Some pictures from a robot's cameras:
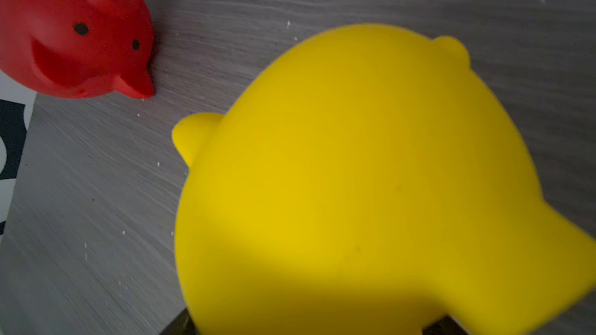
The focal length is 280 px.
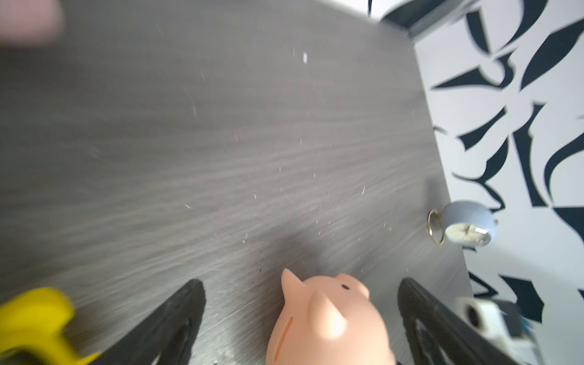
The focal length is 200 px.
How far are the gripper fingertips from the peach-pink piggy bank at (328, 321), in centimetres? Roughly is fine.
8 cm
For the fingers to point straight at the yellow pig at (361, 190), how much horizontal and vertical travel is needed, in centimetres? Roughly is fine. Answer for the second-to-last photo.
right by 1 cm, up by 5 cm
